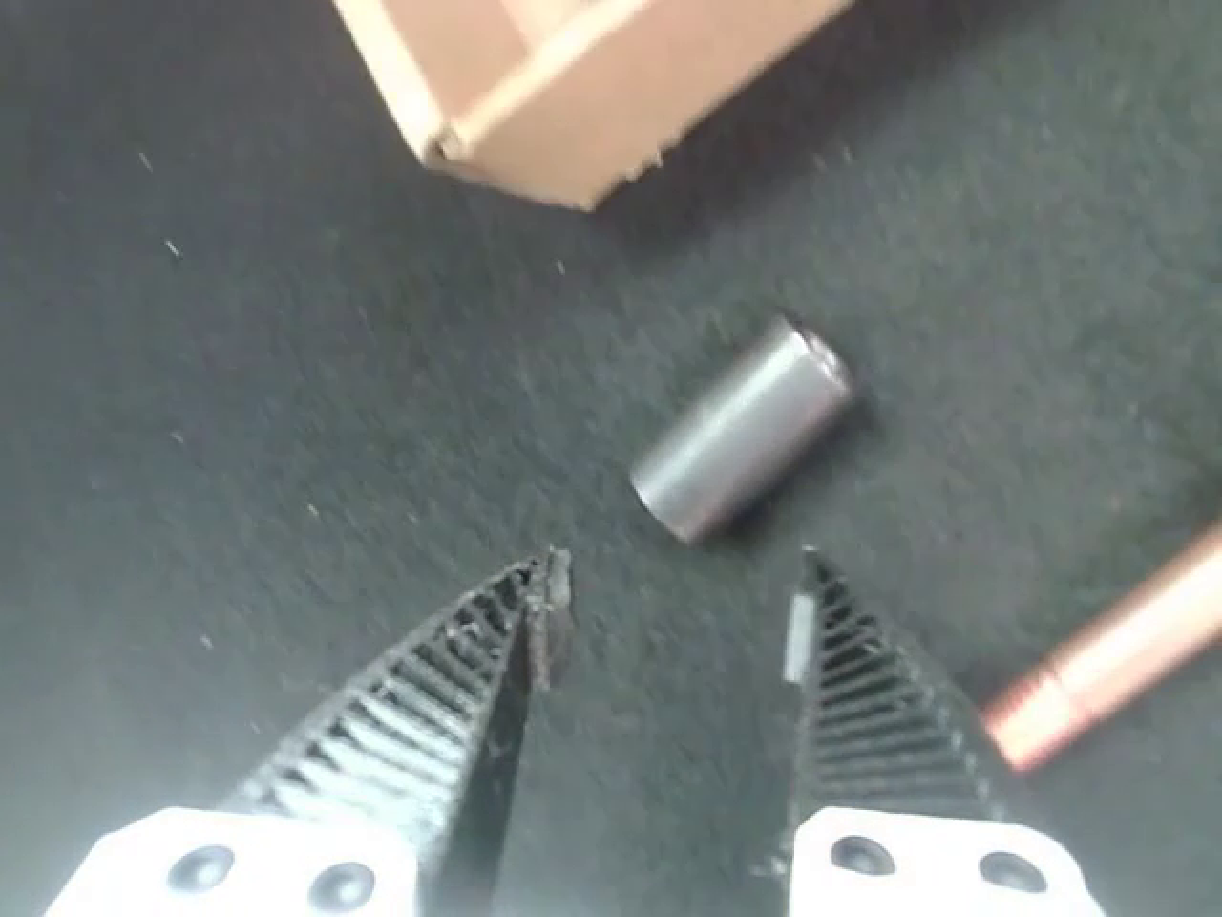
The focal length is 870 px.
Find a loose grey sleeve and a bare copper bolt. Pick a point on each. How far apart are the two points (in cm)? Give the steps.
Loose grey sleeve: pixel (741, 455), depth ~ 14.1 cm
Bare copper bolt: pixel (1110, 660), depth ~ 12.5 cm
Offset in the image plane ~ 5.8 cm
Depth offset = 14.1 - 12.5 = 1.6 cm
Total distance = sqrt(offset in the image plane**2 + depth offset**2) = sqrt(5.8**2 + 1.6**2) = 6.0 cm
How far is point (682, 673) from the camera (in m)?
0.169
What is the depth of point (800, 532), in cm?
15.2
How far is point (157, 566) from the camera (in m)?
0.257
